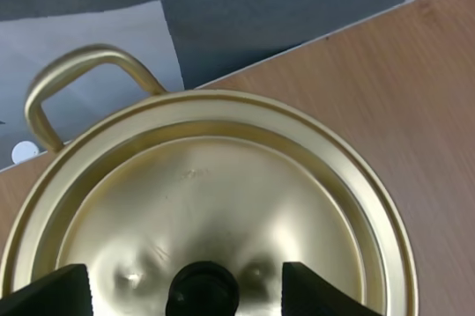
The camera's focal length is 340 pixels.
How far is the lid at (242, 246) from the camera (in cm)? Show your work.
Actual size ~ 17.0 cm
Opposite edges: (7, 246), (409, 246)
Size in the image = 409 - 7 = 402 px
Depth = focal length * actual size / size in the image = 340 * 17.0 / 402 = 14.4 cm
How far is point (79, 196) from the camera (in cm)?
14.9
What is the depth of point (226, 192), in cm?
15.0
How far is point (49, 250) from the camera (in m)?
0.15
